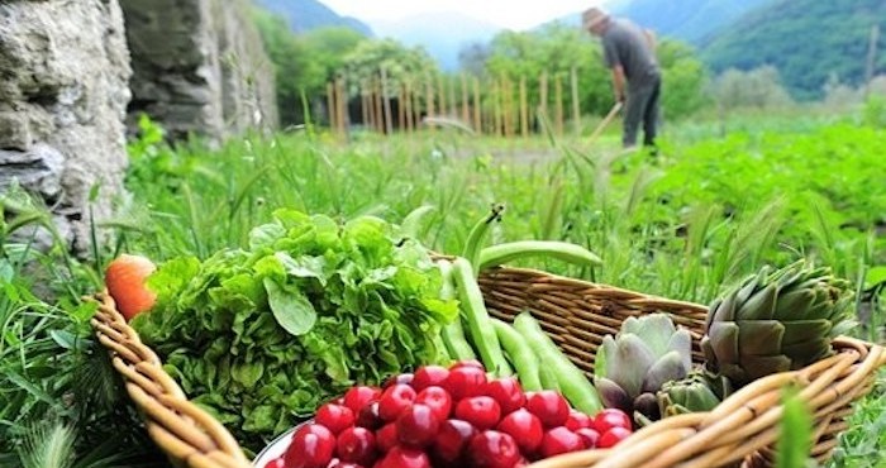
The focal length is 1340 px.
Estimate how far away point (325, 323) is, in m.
1.06
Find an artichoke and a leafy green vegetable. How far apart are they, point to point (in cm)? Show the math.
Artichoke: at (775, 323), depth ≈ 99.2 cm
Leafy green vegetable: at (294, 319), depth ≈ 104.7 cm
Difference across the image ≈ 36.3 cm
Depth difference = 104.7 - 99.2 = 5.5 cm
Total distance = sqrt(difference across the image^2 + depth difference^2) = sqrt(36.3^2 + 5.5^2) = 36.7 cm
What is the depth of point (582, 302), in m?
1.25
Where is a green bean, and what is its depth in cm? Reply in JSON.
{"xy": [479, 319], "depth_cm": 120.0}
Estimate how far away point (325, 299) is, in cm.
107.8
